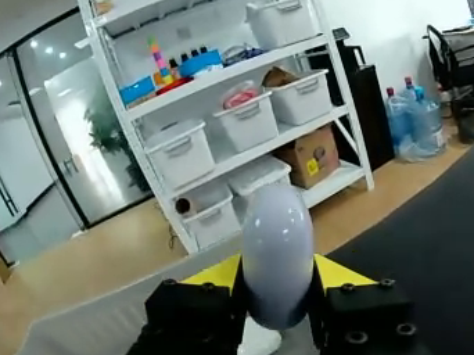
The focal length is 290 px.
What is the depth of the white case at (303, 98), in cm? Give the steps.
Physical size: about 21.7 cm
Endpoints: (297, 81), (311, 119)
Apparent size = sqrt((311 - 297)^2 + (119 - 81)^2) = 40 px
Distance = focal length * physical size / apparent size = 290 * 21.7 / 40 = 157.3 cm
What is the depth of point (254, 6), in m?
1.365
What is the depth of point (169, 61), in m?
1.636
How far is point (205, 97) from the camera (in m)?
1.724
